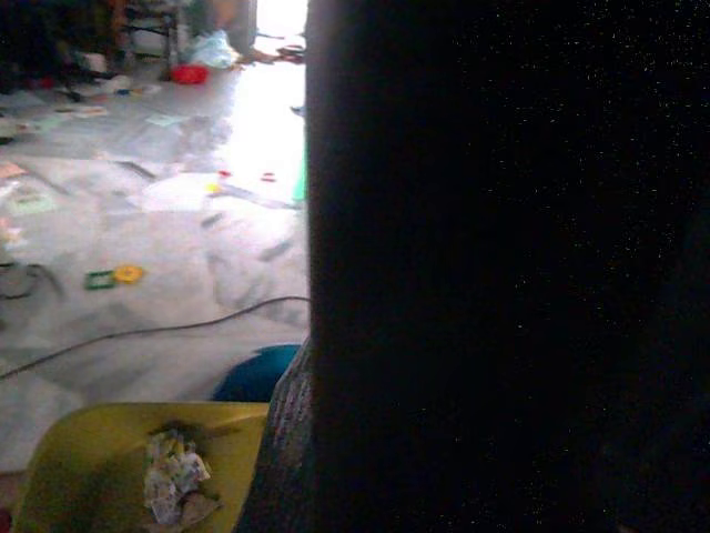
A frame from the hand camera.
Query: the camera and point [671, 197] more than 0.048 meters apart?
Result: yes
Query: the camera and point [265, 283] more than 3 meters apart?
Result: no
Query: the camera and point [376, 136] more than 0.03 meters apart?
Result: yes
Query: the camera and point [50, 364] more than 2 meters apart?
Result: no
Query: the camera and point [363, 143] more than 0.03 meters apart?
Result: yes
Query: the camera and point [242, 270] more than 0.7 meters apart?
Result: yes
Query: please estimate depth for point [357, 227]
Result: The z-distance from the camera to point [357, 227] is 0.064 meters.
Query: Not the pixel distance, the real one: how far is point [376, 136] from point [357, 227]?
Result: A straight line from point [376, 136] to point [357, 227] would be 0.013 meters long.
